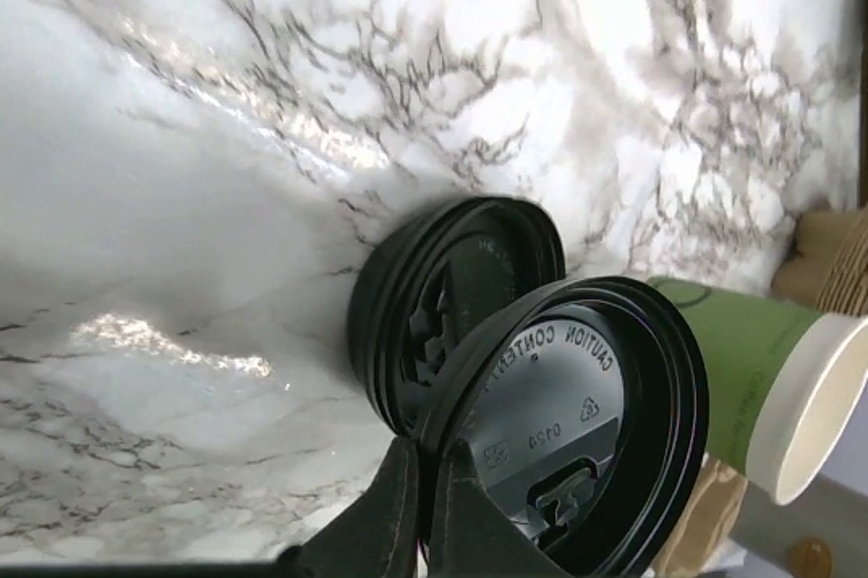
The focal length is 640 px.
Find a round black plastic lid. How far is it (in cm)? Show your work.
Location: (467, 258)
Edges: (357, 378), (529, 201)
Span in the image = sqrt((529 - 357)^2 + (378 - 201)^2) = 247 px
Physical span: about 8.3 cm
Distance = focal length * physical span / span in the image = 640 * 8.3 / 247 = 21.5 cm
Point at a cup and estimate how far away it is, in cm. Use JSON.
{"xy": [787, 363], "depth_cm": 24.7}
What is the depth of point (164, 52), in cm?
14.4
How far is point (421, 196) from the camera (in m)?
0.214
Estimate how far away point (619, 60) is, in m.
0.255
